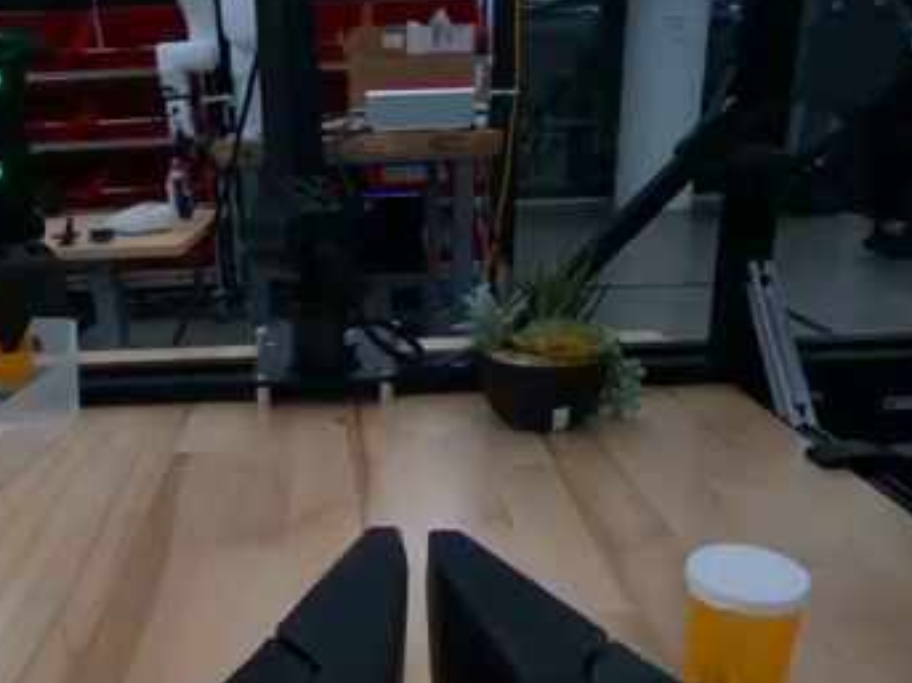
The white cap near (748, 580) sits 13 inches from the camera.
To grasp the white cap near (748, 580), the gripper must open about 2 inches.
